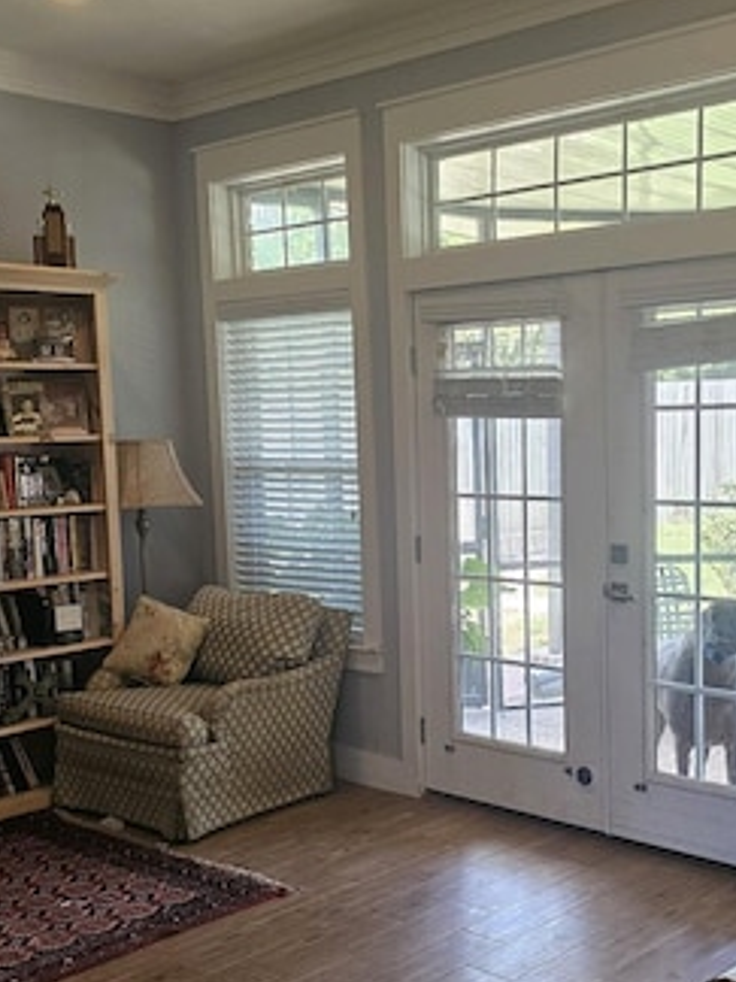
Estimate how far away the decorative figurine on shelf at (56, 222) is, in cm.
518.4
